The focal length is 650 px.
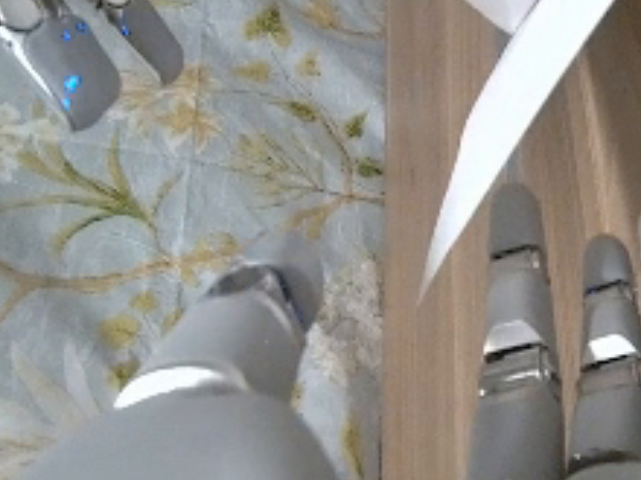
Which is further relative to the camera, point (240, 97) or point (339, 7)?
point (339, 7)

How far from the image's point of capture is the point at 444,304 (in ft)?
1.460

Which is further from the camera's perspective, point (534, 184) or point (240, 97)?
point (240, 97)

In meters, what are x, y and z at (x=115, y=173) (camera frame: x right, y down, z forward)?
(-0.157, -0.047, 0.616)

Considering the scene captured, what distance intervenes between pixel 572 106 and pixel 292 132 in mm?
397

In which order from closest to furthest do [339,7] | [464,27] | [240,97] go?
1. [464,27]
2. [240,97]
3. [339,7]

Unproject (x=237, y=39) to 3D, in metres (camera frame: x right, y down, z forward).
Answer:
(-0.070, -0.180, 0.717)

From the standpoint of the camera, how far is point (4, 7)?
0.632 ft

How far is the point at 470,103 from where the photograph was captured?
446 mm

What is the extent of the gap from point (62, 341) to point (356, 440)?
218 mm

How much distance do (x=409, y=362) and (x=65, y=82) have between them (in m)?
0.352

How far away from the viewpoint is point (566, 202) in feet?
0.967

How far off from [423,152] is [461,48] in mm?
89

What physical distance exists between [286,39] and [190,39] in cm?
9.1

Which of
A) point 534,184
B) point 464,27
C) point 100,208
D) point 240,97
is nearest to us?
point 534,184

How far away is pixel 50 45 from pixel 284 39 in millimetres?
554

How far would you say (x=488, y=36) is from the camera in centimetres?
43.1

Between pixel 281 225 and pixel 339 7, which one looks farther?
pixel 339 7

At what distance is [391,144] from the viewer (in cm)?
65.0

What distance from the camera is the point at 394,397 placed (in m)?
0.526

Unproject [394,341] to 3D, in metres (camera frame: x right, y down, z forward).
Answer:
(0.064, 0.079, 0.549)

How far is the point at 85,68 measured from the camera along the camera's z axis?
0.198 metres

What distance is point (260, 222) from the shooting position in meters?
0.615
